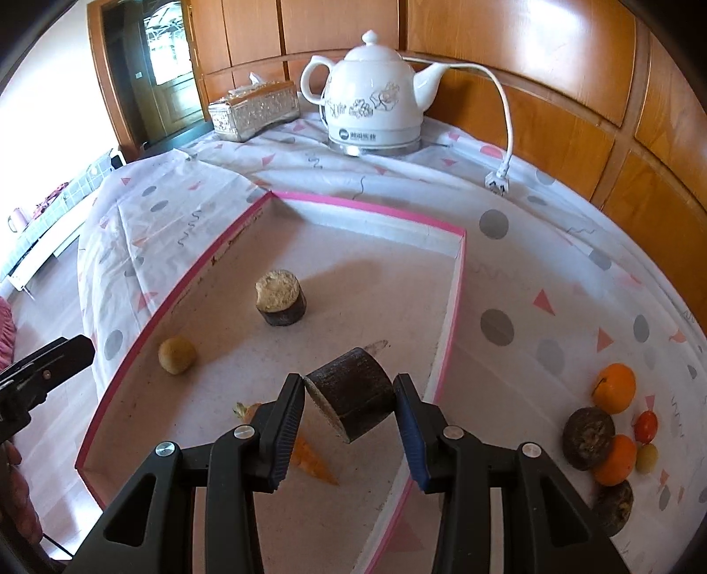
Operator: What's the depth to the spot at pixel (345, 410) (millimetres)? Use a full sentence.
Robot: The spot at pixel (345, 410) has a depth from the camera of 98 millimetres.
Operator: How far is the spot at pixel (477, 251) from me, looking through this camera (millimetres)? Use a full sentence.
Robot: The image puts the spot at pixel (477, 251) at a depth of 223 millimetres.
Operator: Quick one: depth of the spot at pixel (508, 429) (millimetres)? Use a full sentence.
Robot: The distance between the lens and the spot at pixel (508, 429) is 138 millimetres.
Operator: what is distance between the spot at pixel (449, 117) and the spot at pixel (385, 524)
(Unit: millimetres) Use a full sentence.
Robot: distance from the spot at pixel (449, 117) to the spot at pixel (385, 524) is roughly 514 millimetres
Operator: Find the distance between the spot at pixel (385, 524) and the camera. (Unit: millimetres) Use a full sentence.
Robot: Seen from the camera, the spot at pixel (385, 524) lies at a depth of 93 millimetres.
